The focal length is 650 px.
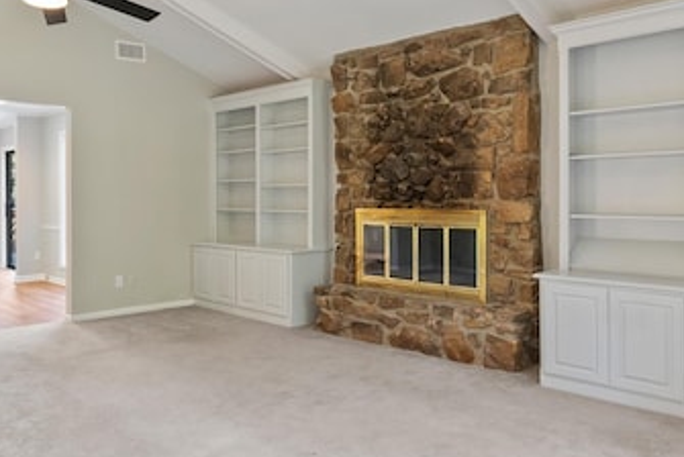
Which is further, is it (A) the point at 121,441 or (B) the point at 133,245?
(B) the point at 133,245

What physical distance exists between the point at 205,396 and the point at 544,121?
332 cm

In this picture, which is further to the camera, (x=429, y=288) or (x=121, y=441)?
(x=429, y=288)

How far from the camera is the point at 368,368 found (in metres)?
5.06

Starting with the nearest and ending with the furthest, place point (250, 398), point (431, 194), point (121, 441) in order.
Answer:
1. point (121, 441)
2. point (250, 398)
3. point (431, 194)

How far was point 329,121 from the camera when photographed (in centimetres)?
675

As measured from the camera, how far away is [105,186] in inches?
265

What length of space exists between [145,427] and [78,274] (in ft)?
11.0

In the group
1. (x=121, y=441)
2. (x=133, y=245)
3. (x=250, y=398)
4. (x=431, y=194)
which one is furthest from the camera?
(x=133, y=245)

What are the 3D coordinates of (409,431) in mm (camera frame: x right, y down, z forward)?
(357, 1133, 3785)

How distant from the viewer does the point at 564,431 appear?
153 inches

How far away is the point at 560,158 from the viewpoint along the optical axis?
16.0 ft

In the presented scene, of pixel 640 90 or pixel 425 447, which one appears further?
pixel 640 90

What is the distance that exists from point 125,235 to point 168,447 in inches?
156

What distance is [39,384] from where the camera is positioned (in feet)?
14.4

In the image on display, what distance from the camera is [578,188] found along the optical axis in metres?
5.08

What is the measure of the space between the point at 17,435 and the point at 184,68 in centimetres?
492

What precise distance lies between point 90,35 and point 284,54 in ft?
6.85

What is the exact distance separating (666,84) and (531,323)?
194cm

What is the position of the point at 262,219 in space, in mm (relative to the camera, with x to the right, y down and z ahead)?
(-924, -111, 7281)

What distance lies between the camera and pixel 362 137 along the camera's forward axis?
20.5 ft

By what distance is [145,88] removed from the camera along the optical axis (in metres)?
7.01

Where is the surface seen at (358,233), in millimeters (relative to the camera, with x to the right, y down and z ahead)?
(133, 40, 6352)
